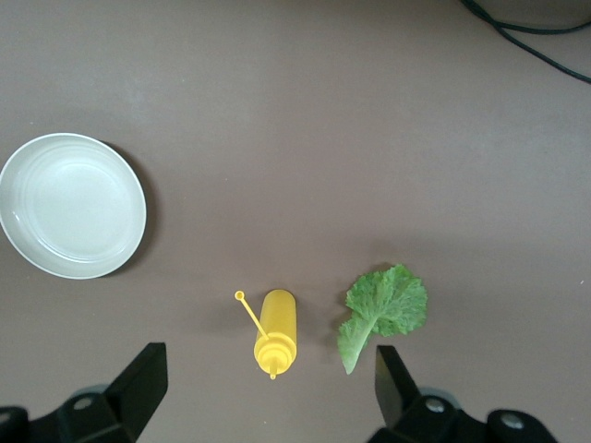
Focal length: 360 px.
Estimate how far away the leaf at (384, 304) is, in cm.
51.8
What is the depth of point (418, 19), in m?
0.463
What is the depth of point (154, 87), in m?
0.473
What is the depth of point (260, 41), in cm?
46.5
